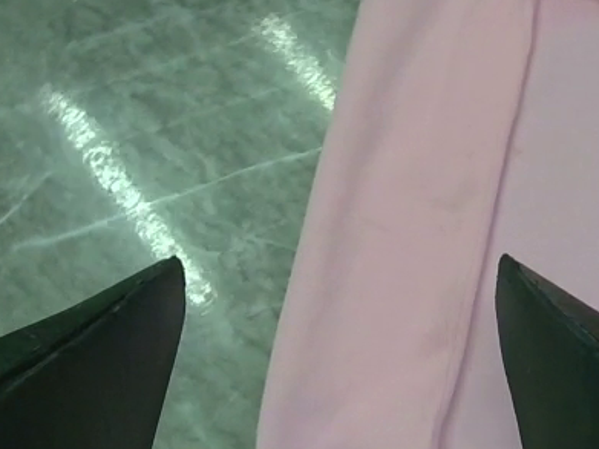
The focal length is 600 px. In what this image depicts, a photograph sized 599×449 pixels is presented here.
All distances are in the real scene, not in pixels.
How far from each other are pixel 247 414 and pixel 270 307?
0.183ft

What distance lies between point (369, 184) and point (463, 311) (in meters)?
0.082

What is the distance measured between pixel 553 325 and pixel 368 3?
0.884 feet

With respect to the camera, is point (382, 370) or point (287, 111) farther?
point (287, 111)

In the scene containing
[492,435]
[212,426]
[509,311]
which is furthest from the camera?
[212,426]

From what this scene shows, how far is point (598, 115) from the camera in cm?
29.9

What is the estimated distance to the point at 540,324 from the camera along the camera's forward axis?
0.107m

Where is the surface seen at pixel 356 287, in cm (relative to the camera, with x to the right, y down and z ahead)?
(3.0, 3.3, 31.5)

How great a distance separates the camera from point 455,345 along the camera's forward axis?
30.2 centimetres

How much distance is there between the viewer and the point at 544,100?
0.306m

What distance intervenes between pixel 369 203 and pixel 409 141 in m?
0.039

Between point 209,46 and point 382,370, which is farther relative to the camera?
point 209,46

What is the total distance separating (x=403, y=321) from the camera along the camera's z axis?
308 mm

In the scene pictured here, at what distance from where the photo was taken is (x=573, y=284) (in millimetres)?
294

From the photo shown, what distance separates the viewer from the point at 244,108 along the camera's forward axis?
337 mm

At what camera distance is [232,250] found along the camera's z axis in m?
0.329

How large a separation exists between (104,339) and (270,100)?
244mm

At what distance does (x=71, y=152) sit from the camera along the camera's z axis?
35.3 cm

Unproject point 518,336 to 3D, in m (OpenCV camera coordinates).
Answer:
(0.046, 0.023, 0.123)

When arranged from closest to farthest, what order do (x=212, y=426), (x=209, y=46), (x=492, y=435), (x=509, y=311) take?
1. (x=509, y=311)
2. (x=492, y=435)
3. (x=212, y=426)
4. (x=209, y=46)

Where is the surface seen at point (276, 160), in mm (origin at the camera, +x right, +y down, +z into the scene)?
(-12, -35, 330)

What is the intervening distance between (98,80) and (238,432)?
8.31 inches

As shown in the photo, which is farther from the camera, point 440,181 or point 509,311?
point 440,181
